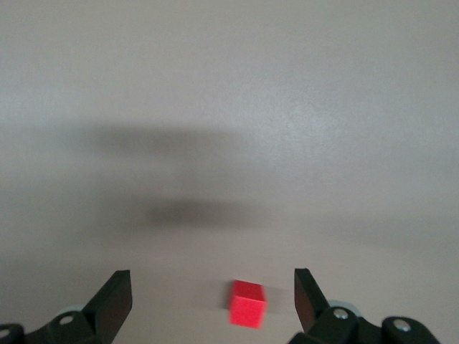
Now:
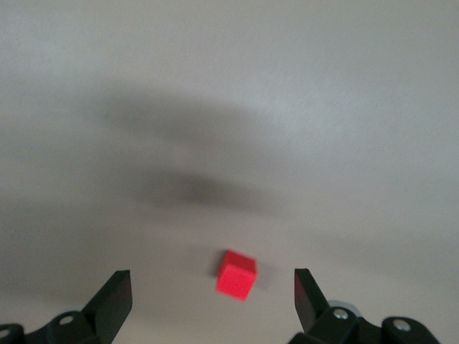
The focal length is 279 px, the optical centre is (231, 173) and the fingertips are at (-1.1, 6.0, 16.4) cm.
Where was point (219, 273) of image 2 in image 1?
[230, 304]
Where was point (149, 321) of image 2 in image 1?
out of view
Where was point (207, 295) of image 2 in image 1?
[221, 328]
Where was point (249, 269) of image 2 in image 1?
[257, 295]
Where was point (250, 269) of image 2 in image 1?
[259, 295]
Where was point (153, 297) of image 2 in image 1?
[170, 338]
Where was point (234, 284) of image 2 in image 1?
[245, 313]
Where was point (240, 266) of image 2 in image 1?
[248, 294]
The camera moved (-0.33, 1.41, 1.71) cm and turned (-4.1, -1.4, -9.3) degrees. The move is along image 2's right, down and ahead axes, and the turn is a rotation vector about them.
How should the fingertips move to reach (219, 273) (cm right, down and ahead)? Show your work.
Same point in image 1: (230, 304)
Lens distortion: small
With the camera's turn undone = (230, 304) rotated by (4.1, 1.4, 9.3) degrees = (218, 279)
Shift in y = 279 - 273 = 6 px, too small to triangulate
Estimated depth ≈ 30.4 cm
Right of the camera = (x - centre x) · depth / focal length = (219 - 231) · 30.4 / 279 = -1.3 cm
Down from the camera = (y - centre y) · depth / focal length = (273 - 173) · 30.4 / 279 = 10.9 cm
Offset = (right, down, depth) - fingertips = (-1.3, 10.9, 30.4) - (-1.1, 6.0, 16.4) = (-0.2, 4.9, 14.0) cm
Between the fingers? no
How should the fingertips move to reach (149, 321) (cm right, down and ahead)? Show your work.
Same point in image 1: out of view, so can't triangulate
Estimated depth ≈ 33.9 cm
Right of the camera ≈ -10.1 cm
Down from the camera ≈ 18.3 cm
Offset = (right, down, depth) - fingertips = (-10.1, 18.3, 33.9) - (-1.1, 6.0, 16.4) = (-9.0, 12.3, 17.5) cm
Between the fingers? no
